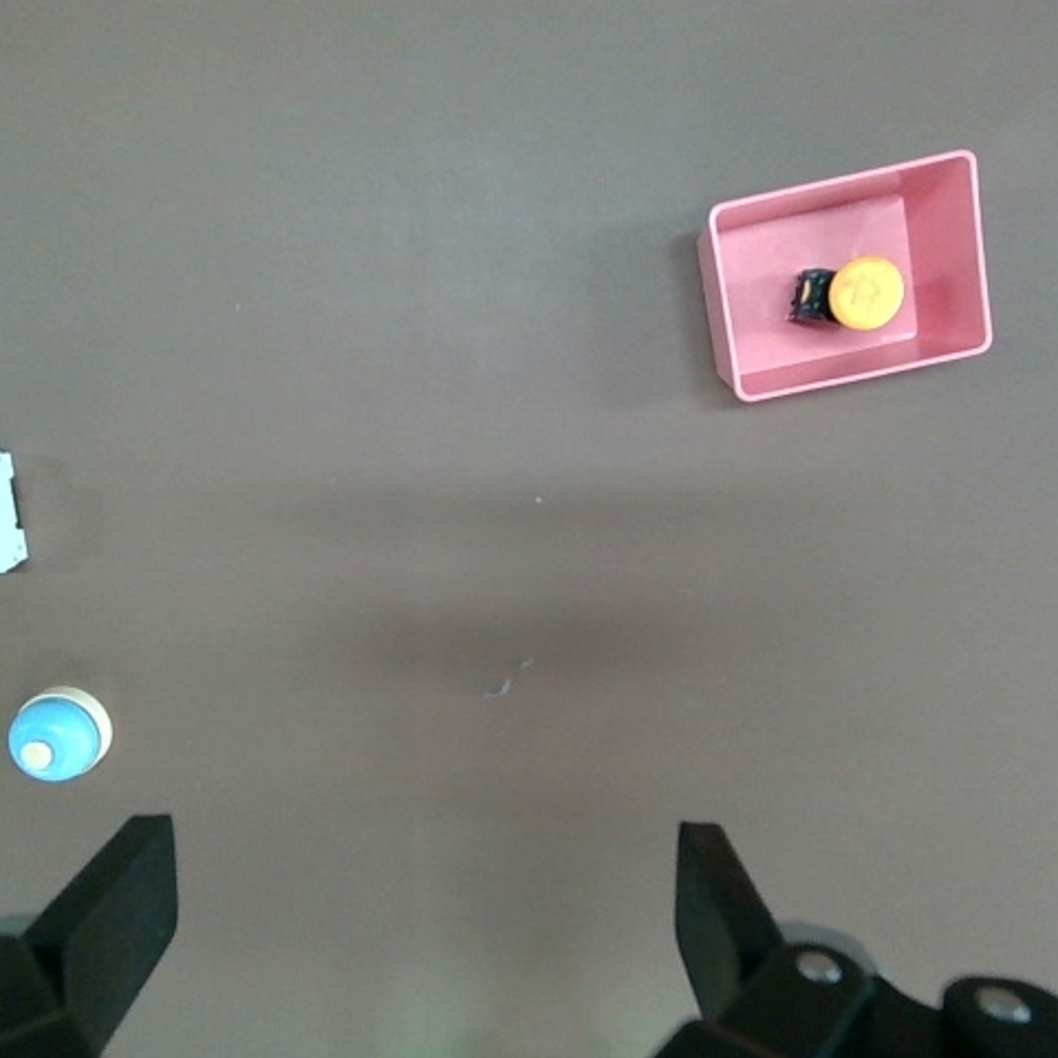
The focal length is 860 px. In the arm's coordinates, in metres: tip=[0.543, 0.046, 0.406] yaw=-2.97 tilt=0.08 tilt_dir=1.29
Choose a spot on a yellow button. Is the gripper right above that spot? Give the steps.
Yellow button: at (865, 296)
Going straight down, the gripper lands at: (488, 509)
Gap right in the image ≈ 0.207 m
Gap up in the image ≈ 0.129 m
Image right, in the arm's axes = (cos(yaw), sin(yaw)) = (cos(-2.97), sin(-2.97)) = (-0.985, -0.171)
Image up, in the arm's axes = (-sin(yaw), cos(yaw)) = (0.171, -0.985)
Move = gap right × image right + gap up × image up = 0.207 × (-0.985, -0.171) + 0.129 × (0.171, -0.985) = (-0.182, -0.162) m
Goal = tip + move = (0.543, 0.046) + (-0.182, -0.162) = (0.361, -0.116) m
Length of the move = √((-0.182)² + (-0.162)²) = 0.244 m
Lined up (within 0.02 m)? 0.244 ≥ 0.02, so no
